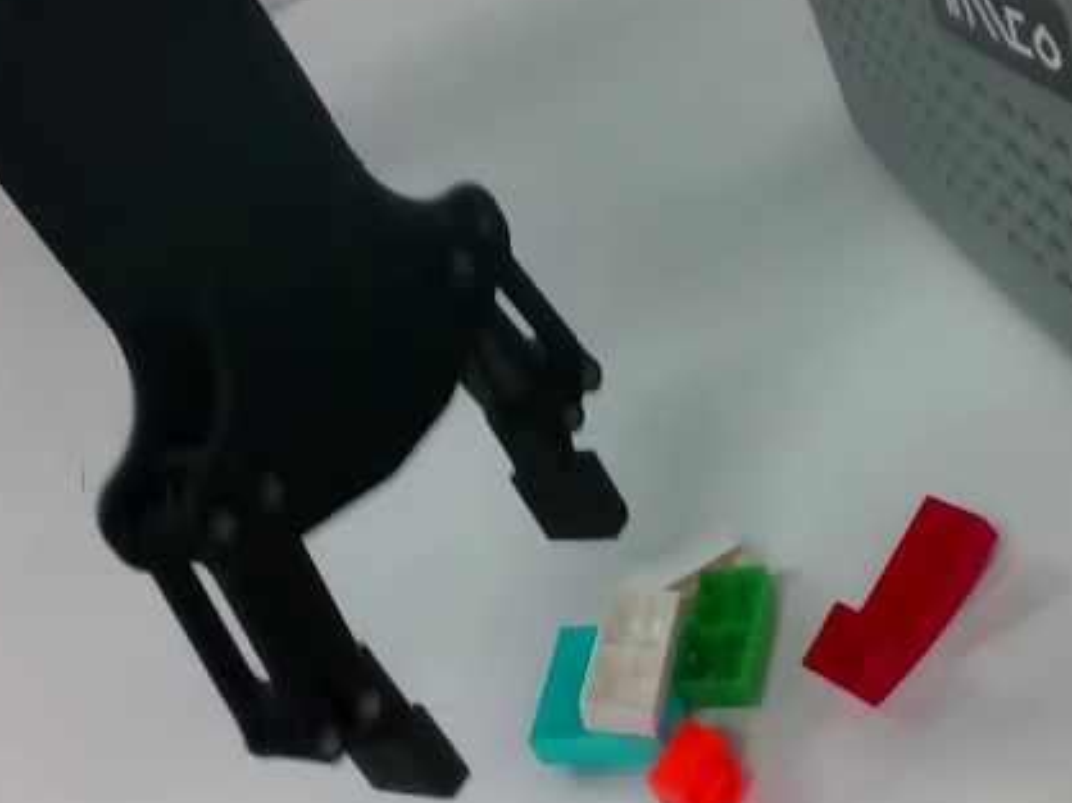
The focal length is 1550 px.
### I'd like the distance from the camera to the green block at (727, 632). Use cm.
34.1cm

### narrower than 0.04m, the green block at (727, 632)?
Yes

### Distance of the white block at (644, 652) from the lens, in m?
0.332m

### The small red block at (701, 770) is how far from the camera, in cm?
31.3cm

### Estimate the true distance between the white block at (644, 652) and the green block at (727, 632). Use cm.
2.1cm

